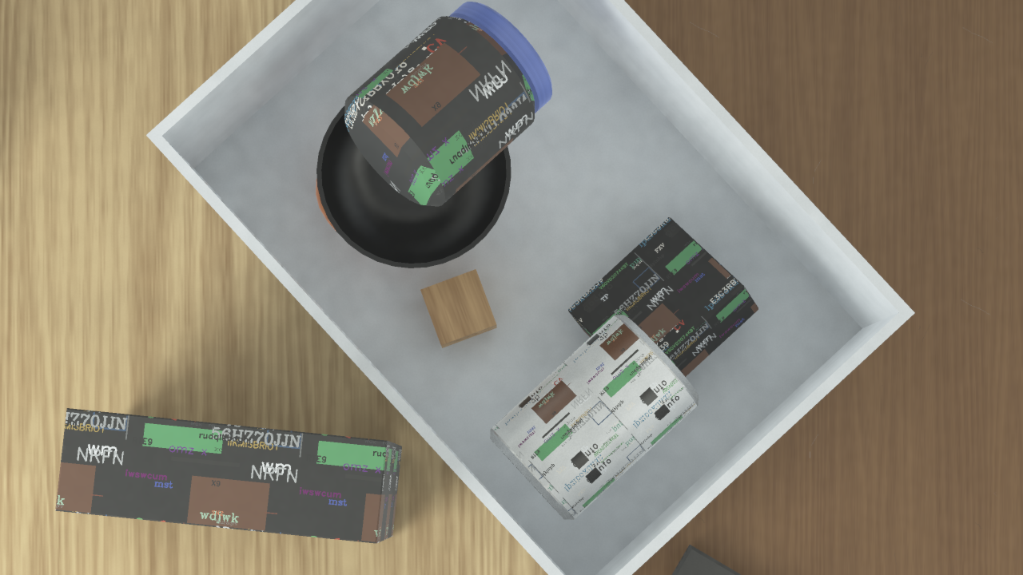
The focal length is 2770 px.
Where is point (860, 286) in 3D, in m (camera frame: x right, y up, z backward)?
(0.209, 0.001, -1.658)

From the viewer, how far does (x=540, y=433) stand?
5.365 ft

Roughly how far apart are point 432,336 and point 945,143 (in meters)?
0.355

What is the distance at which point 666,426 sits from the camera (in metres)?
1.653

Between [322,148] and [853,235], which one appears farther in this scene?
[853,235]

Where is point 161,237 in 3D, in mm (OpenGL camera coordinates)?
(-226, 32, -1786)

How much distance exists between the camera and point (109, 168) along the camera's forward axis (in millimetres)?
1789

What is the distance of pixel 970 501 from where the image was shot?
1.778m

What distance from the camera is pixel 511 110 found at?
5.275 feet

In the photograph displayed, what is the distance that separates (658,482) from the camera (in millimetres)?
1773

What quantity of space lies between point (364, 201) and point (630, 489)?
25.5 cm

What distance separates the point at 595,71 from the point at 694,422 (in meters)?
0.236

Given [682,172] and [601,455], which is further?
[682,172]

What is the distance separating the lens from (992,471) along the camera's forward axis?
5.837ft

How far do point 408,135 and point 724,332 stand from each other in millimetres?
269

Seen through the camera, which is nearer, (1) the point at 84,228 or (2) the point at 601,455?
(2) the point at 601,455

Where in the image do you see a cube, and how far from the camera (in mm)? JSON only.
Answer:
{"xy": [459, 308], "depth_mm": 1743}

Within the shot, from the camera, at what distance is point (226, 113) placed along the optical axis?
1.716 meters
